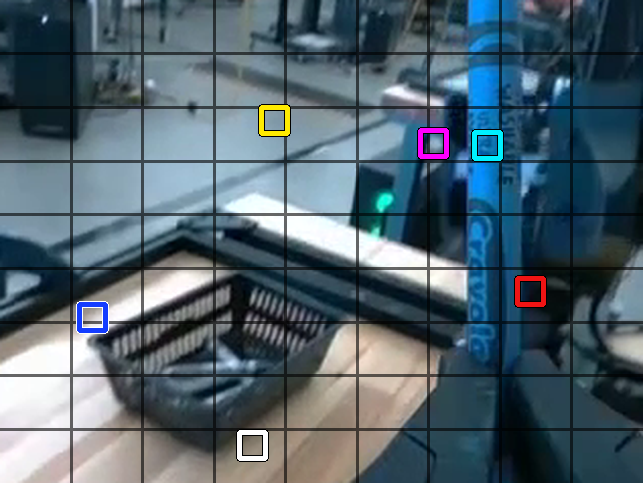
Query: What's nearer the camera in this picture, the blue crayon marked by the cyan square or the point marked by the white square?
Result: blue crayon marked by the cyan square
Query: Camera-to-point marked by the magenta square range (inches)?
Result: 68.4
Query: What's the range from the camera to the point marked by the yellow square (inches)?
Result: 172.8
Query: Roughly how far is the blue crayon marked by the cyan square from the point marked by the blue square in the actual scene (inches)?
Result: 21.0
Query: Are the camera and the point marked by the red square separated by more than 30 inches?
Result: no
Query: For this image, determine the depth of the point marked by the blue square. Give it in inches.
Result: 22.9
